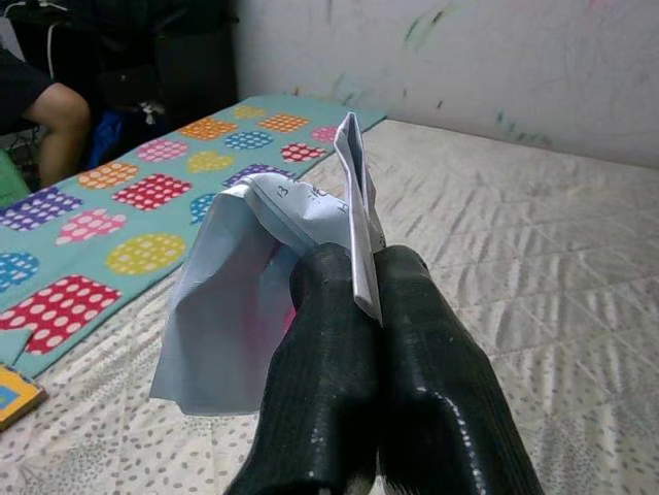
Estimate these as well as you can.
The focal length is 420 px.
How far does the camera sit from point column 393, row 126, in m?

about 1.299 m

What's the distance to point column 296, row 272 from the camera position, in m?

about 0.106 m

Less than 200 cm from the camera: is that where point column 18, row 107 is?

yes

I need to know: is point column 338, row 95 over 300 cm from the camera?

no

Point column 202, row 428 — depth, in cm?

about 47.8 cm

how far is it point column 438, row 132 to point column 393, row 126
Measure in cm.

about 13.6 cm

